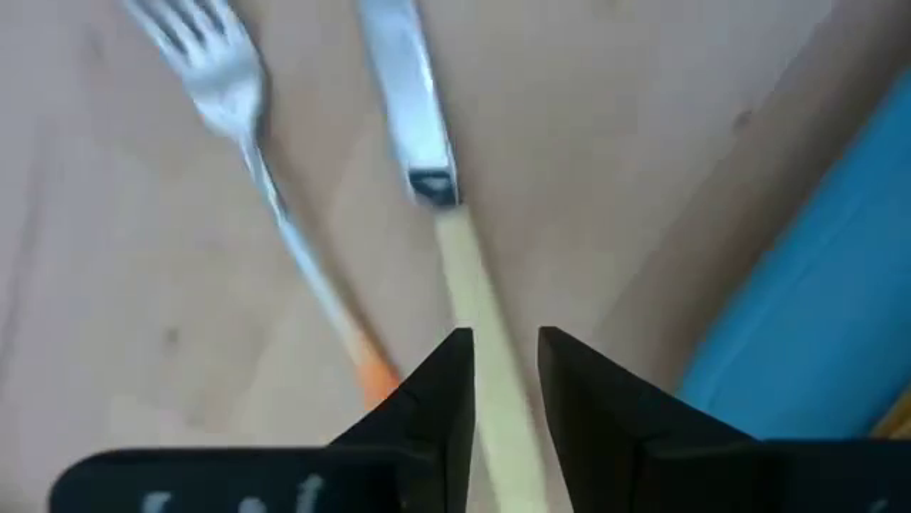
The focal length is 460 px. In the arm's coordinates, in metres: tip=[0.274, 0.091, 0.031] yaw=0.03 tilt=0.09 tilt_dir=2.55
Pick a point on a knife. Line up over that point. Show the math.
Knife: at (507, 435)
Going straight down, the gripper lands at: (500, 277)
Offset right in the picture ~ 0.003 m
Offset up in the picture ~ -0.061 m
Picture right, in the arm's axes = (cos(yaw), sin(yaw)) = (cos(0.03), sin(0.03)) = (1.000, 0.030)
Picture up, in the arm's axes = (-sin(yaw), cos(yaw)) = (-0.030, 1.000)
Move = offset right * picture right + offset up * picture up = 0.003 * (1.000, 0.030) + (-0.061) * (-0.030, 1.000) = (0.005, -0.061) m
Target = tip + move = (0.274, 0.091) + (0.005, -0.061) = (0.279, 0.030) m
Distance to move = sqrt(0.005**2 + (-0.061)**2) = 0.061 m
Lined up to begin with (within 0.02 m)? 0.061 >= 0.02, so no
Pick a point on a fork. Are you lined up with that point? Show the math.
Fork: at (194, 27)
Going straight down, the gripper lands at: (500, 277)
Offset right in the picture ~ -0.093 m
Offset up in the picture ~ 0.078 m
Picture right, in the arm's axes = (cos(yaw), sin(yaw)) = (cos(0.03), sin(0.03)) = (1.000, 0.030)
Picture up, in the arm's axes = (-sin(yaw), cos(yaw)) = (-0.030, 1.000)
Move = offset right * picture right + offset up * picture up = -0.093 * (1.000, 0.030) + 0.078 * (-0.030, 1.000) = (-0.095, 0.075) m
Target = tip + move = (0.274, 0.091) + (-0.095, 0.075) = (0.179, 0.166) m
Distance to move = sqrt((-0.095)**2 + 0.075**2) = 0.121 m
Lined up (within 0.02 m)? 0.121 >= 0.02, so no
